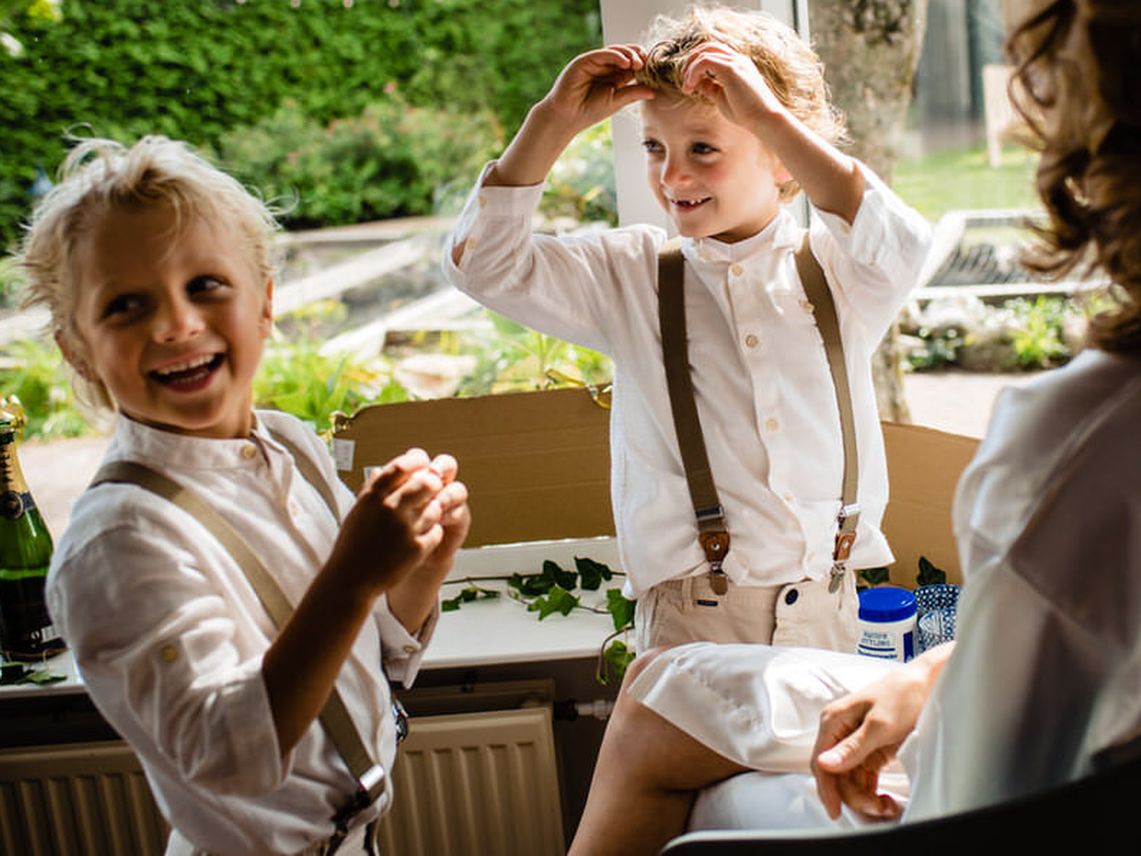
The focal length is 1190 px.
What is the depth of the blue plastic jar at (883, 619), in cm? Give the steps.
Opposite edges: (886, 585), (886, 659)
Physical size ≈ 10.1 cm
Apparent size = 659 − 585 = 74 px
Depth = focal length × physical size / apparent size = 1190 × 10.1 / 74 = 162.4 cm
